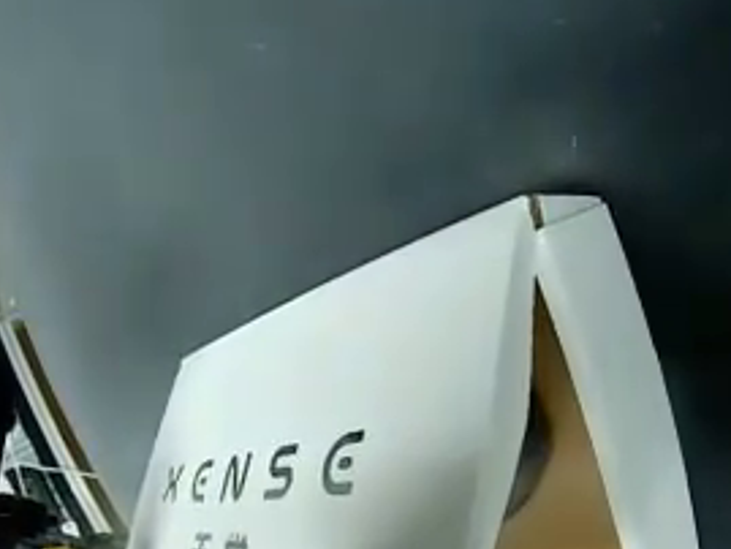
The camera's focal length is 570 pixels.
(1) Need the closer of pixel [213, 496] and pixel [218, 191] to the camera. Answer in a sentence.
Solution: Pixel [213, 496] sits closer.
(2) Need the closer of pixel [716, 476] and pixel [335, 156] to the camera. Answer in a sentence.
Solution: Pixel [716, 476] sits closer.
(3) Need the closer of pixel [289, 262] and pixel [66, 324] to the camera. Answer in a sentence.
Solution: Pixel [289, 262] sits closer.
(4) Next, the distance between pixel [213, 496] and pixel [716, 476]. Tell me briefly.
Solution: Looks like 0.16 meters.
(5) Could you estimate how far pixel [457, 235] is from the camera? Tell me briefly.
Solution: 0.14 meters from the camera.
